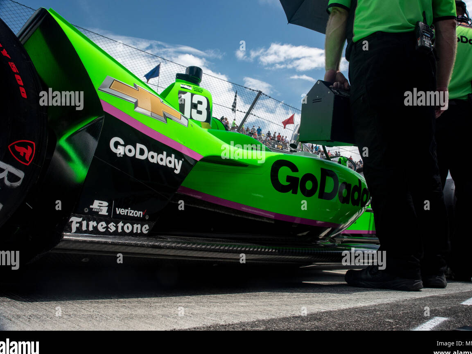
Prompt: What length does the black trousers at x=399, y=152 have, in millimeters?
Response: Somewhere around 1032 mm.

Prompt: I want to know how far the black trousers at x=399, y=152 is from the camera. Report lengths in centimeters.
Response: Roughly 163 cm from the viewpoint.

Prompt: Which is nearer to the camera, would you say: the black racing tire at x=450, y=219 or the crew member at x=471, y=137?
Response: That would be the crew member.

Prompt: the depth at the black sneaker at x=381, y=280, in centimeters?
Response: About 162 cm.

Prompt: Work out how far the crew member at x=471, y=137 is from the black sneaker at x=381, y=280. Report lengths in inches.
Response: 42 in or so.

